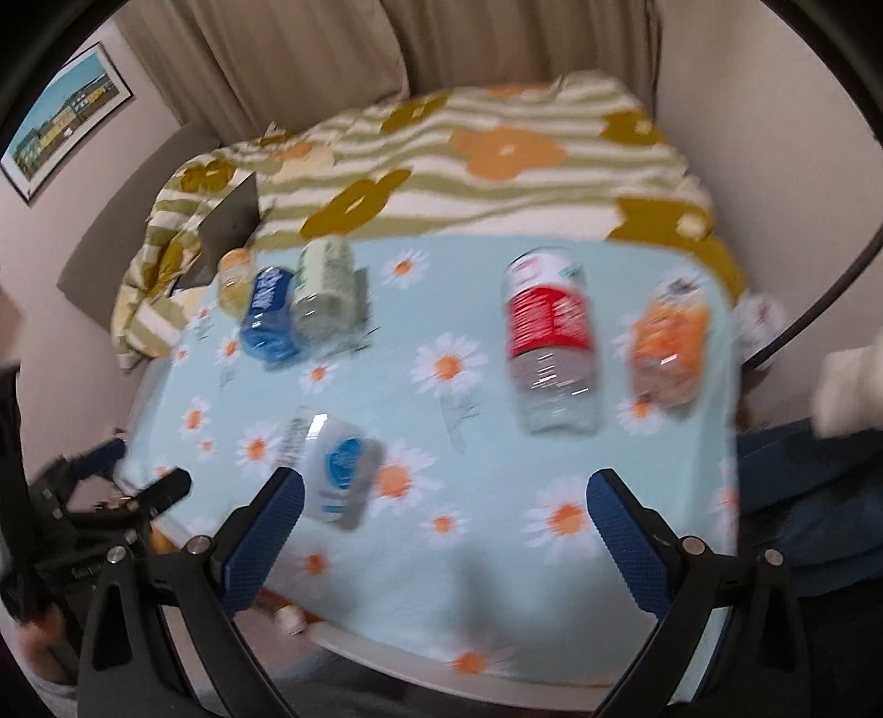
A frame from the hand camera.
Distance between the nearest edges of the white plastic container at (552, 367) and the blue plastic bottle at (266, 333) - 19.8cm
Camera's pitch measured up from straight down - 31°
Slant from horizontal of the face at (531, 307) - 27°
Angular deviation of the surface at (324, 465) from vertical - 31°
